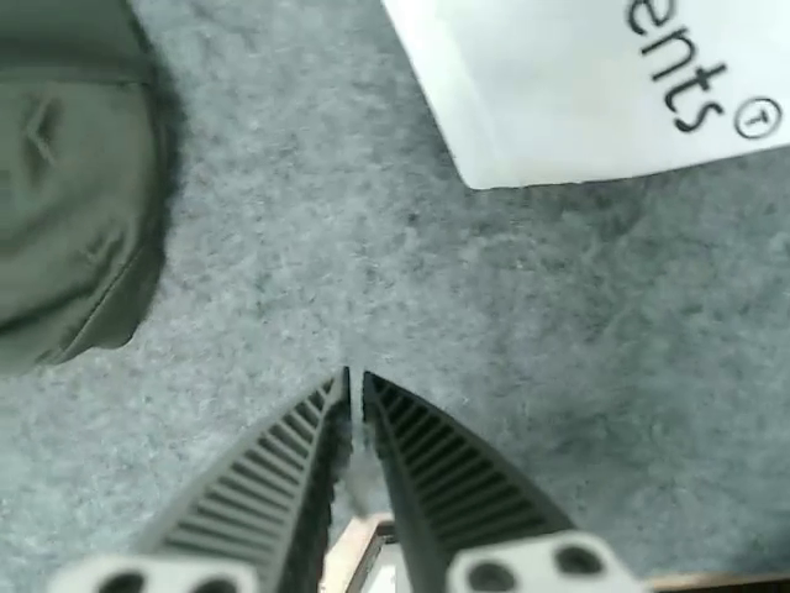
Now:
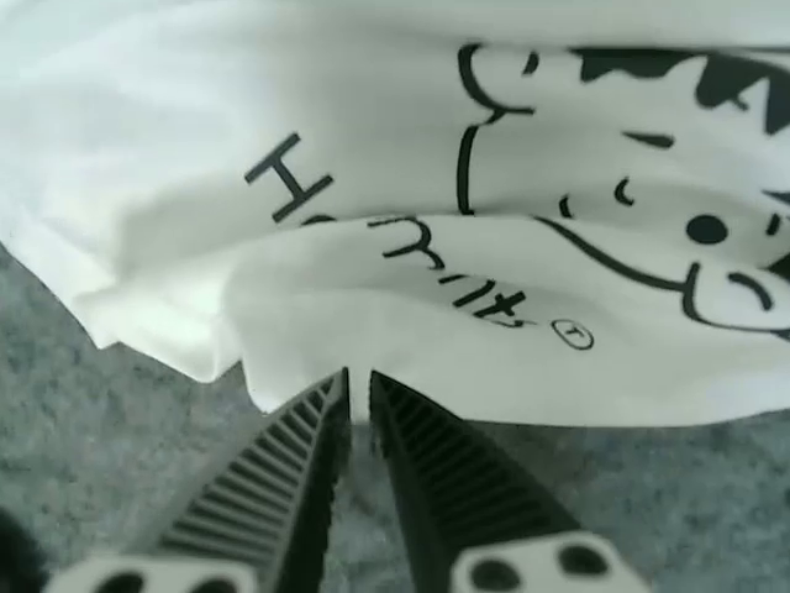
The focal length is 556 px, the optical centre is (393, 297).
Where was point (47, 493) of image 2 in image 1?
[228, 55]
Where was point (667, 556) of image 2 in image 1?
[761, 282]
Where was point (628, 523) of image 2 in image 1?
[736, 231]
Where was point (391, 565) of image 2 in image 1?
[512, 225]
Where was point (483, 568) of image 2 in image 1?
on the gripper
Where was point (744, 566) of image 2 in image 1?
out of view
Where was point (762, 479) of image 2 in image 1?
out of view
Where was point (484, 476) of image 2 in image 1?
on the gripper
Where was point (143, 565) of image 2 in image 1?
on the gripper
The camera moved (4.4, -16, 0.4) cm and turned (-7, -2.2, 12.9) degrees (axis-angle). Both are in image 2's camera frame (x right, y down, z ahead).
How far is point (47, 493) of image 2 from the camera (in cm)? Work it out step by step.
Match in image 1: (228, 55)
Lens distortion: small
Without the rotation = (228, 55) rotated by (7, 2.2, -12.9) degrees = (182, 18)
Parallax in y = 18 - 493 = -475 px
Pixels from centre = 18 - 297 = -279 px
Depth = (focal length × move down - pixels from centre × move ahead) / parallax = (556 × (-16) - (-279) × 0.4) / (-475) = (-8896 - (-111.6)) / (-475) = -8784.4 / (-475) = 18.5 cm
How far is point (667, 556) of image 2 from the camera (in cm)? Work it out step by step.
Match in image 1: (761, 282)
Lens distortion: small
Without the rotation = (761, 282) rotated by (7, 2.2, -12.9) degrees = (779, 124)
Parallax in y = 124 - 556 = -432 px
Pixels from centre = 124 - 297 = -173 px
Depth = (focal length × move down - pixels from centre × move ahead) / parallax = (556 × (-16) - (-173) × 0.4) / (-432) = (-8896 - (-69.2)) / (-432) = -8826.8 / (-432) = 20.4 cm
